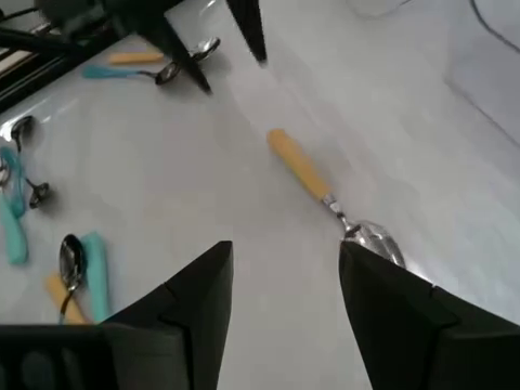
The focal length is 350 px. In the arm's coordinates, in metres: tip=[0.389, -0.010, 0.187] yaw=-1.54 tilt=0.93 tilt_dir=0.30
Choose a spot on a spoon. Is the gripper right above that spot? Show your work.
Spoon: at (324, 190)
Spot straight below the gripper: (352, 340)
Offset right in the picture ≈ -0.007 m
Offset up in the picture ≈ 0.126 m
Picture right, in the arm's axes = (cos(yaw), sin(yaw)) = (cos(-1.54), sin(-1.54)) = (0.031, -1.000)
Picture up, in the arm's axes = (-sin(yaw), cos(yaw)) = (1.000, 0.031)
Move = offset right * picture right + offset up * picture up = -0.007 * (0.031, -1.000) + 0.126 * (1.000, 0.031) = (0.126, 0.011) m
Goal = tip + move = (0.389, -0.010) + (0.126, 0.011) = (0.515, 0.001) m
Length of the move = sqrt(0.126^2 + 0.011^2) = 0.126 m
Lined up (within 0.02 m)? 0.126 >= 0.02, so no
